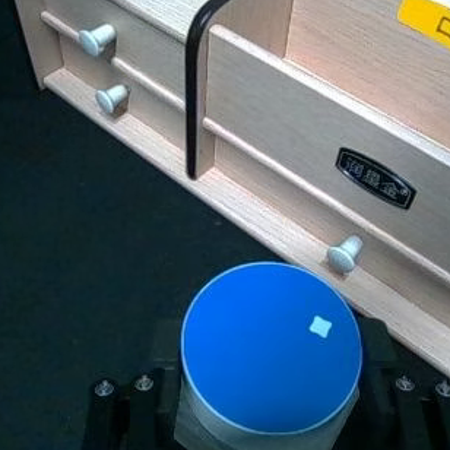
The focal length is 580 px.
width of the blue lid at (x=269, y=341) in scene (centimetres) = 5
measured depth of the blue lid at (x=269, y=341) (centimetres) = 15
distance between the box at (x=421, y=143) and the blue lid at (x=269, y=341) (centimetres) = 8
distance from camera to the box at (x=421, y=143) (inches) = 7
